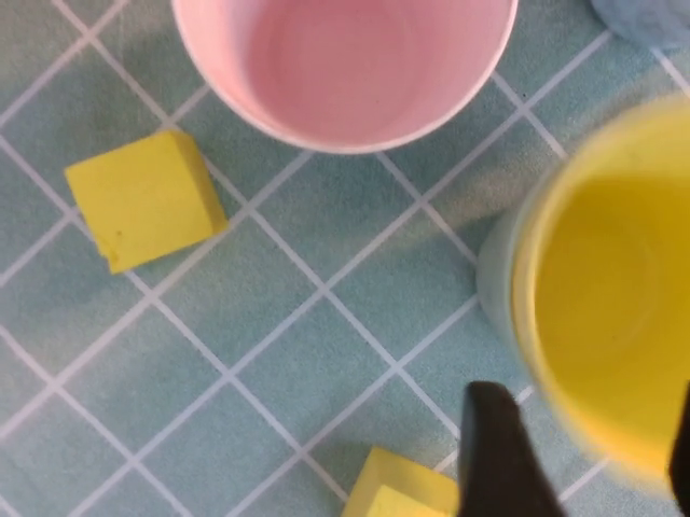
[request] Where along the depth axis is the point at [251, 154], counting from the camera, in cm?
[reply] ~23 cm.
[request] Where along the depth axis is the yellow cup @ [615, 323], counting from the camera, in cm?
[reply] ~23 cm.
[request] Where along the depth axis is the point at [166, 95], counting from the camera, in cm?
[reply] ~23 cm.
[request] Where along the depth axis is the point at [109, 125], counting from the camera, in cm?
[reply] ~23 cm.
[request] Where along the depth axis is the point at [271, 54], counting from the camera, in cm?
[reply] ~23 cm.
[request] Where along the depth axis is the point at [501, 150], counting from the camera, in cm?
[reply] ~24 cm.
